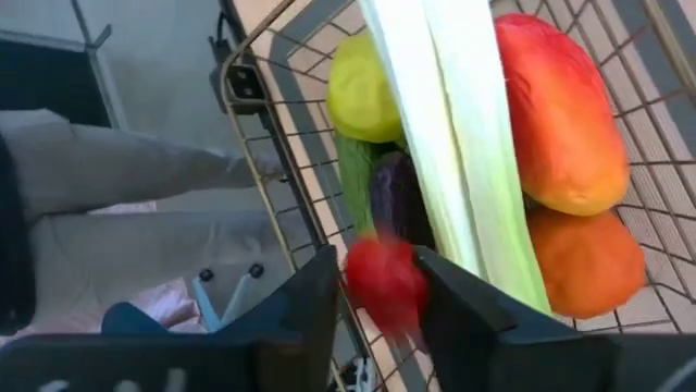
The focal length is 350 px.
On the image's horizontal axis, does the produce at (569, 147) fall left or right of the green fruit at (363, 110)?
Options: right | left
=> right
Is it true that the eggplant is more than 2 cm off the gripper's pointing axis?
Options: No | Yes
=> Yes
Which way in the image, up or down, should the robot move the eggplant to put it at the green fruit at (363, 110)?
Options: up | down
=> up
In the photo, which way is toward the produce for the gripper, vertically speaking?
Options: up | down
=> up
